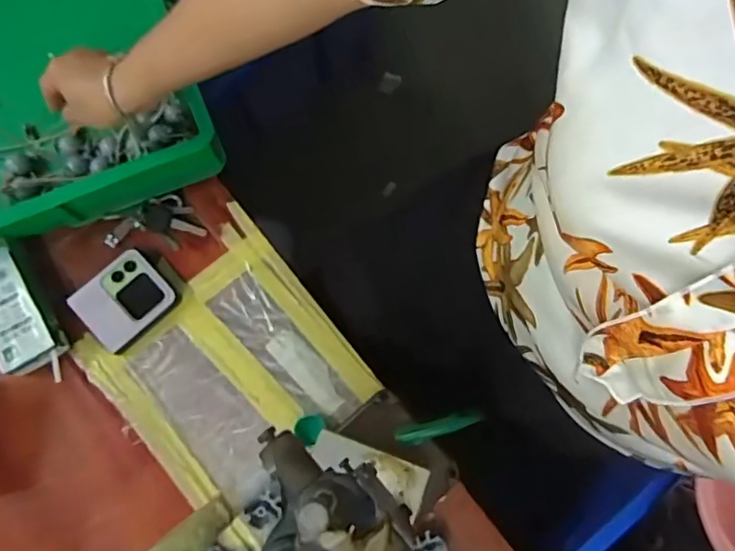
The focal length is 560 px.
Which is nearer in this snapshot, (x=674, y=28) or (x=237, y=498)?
(x=674, y=28)

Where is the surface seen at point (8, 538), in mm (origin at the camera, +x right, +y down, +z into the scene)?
(-359, 263, 571)

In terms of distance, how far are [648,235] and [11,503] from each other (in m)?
0.639

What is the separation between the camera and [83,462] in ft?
1.895

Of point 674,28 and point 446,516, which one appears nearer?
point 674,28

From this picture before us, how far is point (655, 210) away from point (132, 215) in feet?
1.804

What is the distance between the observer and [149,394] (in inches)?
23.25

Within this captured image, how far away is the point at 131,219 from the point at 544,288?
447mm

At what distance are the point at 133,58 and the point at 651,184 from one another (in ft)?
1.291

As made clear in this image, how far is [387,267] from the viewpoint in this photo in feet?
2.921

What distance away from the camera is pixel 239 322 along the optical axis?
60.7cm

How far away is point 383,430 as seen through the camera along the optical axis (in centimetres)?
55.5

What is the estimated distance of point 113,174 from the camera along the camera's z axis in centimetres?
56.3

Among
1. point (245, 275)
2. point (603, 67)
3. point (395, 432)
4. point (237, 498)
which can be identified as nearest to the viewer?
point (603, 67)

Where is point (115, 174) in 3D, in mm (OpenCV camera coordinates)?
(-250, -100, 564)

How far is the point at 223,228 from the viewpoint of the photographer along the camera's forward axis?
629 millimetres

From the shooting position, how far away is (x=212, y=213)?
63.2cm

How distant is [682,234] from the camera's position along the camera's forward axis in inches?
8.57

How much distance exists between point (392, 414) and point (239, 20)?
1.234 ft

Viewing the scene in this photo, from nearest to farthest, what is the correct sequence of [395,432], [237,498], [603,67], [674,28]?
[674,28], [603,67], [237,498], [395,432]

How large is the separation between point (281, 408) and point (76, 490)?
21.9 cm

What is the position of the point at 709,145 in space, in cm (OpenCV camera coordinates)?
(12.2, -4.7, 19.7)

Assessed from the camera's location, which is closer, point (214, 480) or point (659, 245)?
point (659, 245)
